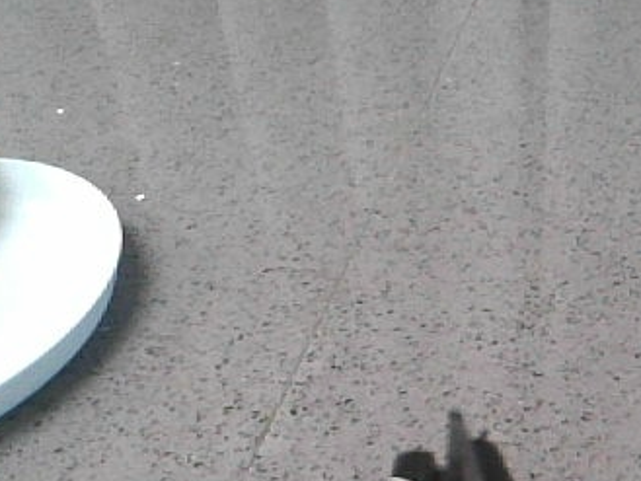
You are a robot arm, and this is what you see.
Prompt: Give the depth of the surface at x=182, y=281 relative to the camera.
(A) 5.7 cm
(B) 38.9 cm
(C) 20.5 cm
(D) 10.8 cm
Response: (B)

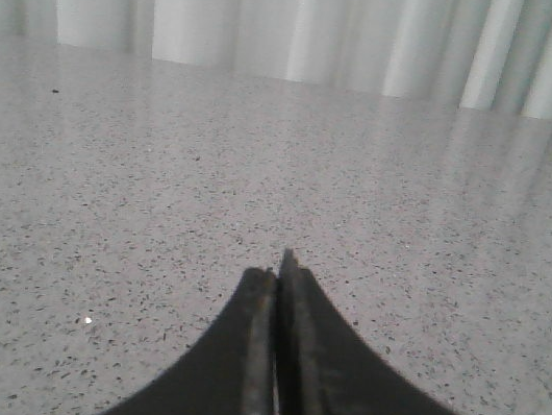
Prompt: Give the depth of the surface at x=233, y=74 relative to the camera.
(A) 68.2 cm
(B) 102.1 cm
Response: (A)

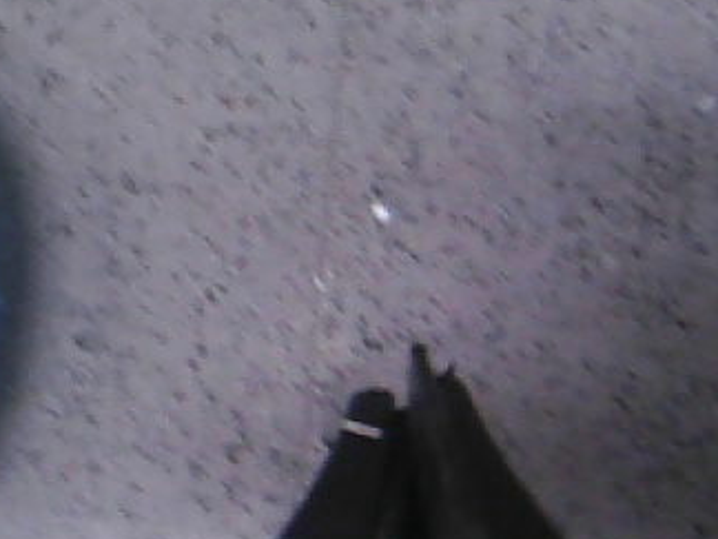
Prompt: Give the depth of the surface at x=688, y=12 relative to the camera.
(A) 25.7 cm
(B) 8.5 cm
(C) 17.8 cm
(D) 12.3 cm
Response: (A)

